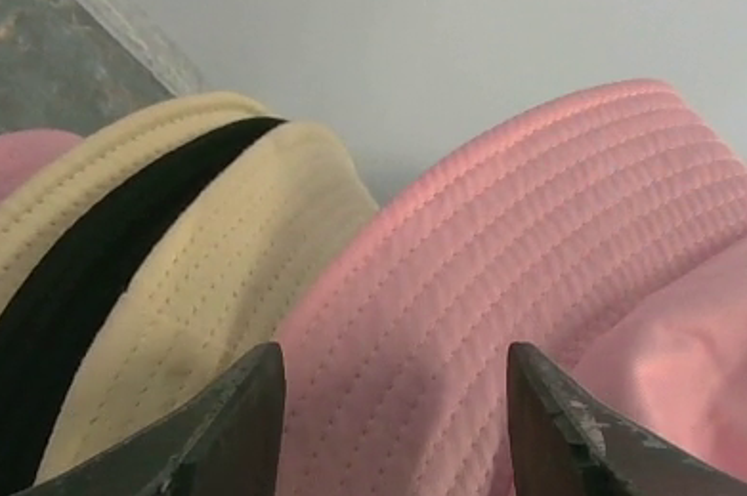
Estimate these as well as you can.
Q: If a robot used the cream hat @ 253,239's position as its estimate of where the pink hat @ 593,229 is, which way would that estimate be off in the image, right or left?
A: left
Q: Is a leftward sweep from the image centre the one that risks meeting the cream hat @ 253,239?
A: yes
